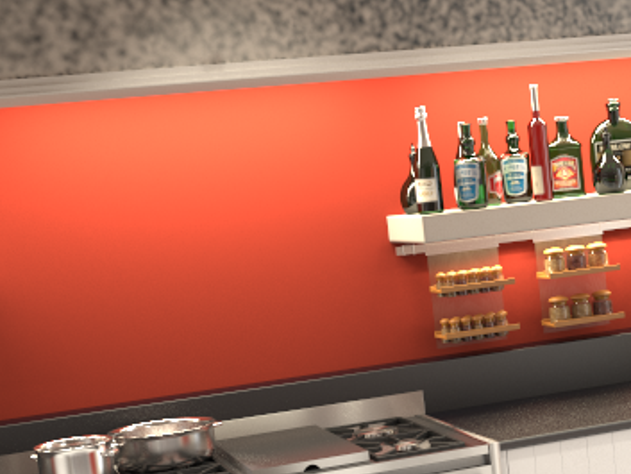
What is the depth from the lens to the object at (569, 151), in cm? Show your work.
Opposite edges: (562, 115), (570, 196)
Actual size across the line of sight ≈ 26.2 cm
Size in the image = sqrt((570 - 562)^2 + (196 - 115)^2) = 81 px
Focal length ≈ 1590 px
Distance = focal length * actual size / size in the image = 1590 * 26.2 / 81 = 514.3 cm
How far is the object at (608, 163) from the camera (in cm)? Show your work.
Opposite edges: (607, 124), (606, 194)
Actual size across the line of sight ≈ 22.4 cm
Size in the image = sqrt((607 - 606)^2 + (194 - 124)^2) = 70 px
Distance = focal length * actual size / size in the image = 1590 * 22.4 / 70 = 508.8 cm
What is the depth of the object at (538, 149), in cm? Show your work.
Opposite edges: (536, 84), (536, 201)
Actual size across the line of sight ≈ 37.1 cm
Size in the image = 201 - 84 = 117 px
Distance = focal length * actual size / size in the image = 1590 * 37.1 / 117 = 504.2 cm
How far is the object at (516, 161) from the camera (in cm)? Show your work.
Opposite edges: (510, 120), (518, 202)
Actual size across the line of sight ≈ 26.7 cm
Size in the image = sqrt((518 - 510)^2 + (202 - 120)^2) = 82 px
Distance = focal length * actual size / size in the image = 1590 * 26.7 / 82 = 517.7 cm
